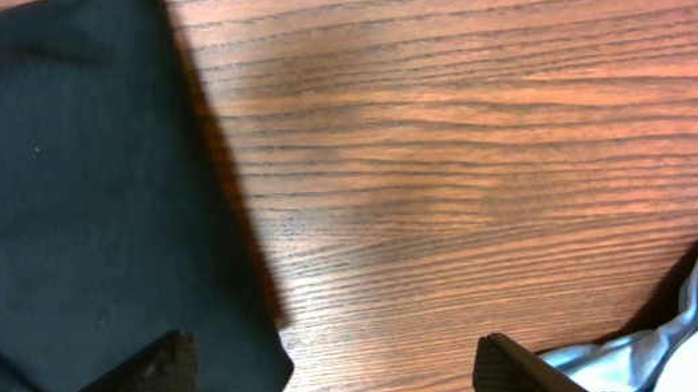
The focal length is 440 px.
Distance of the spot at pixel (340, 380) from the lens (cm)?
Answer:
24 centimeters
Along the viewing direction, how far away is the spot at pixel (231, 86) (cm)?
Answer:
18 centimeters
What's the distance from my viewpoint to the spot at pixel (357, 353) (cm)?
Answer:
24 centimeters
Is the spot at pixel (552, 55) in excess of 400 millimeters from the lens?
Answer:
no
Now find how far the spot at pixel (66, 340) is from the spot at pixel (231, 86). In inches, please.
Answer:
6 inches
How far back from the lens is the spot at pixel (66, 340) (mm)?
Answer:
201 millimeters
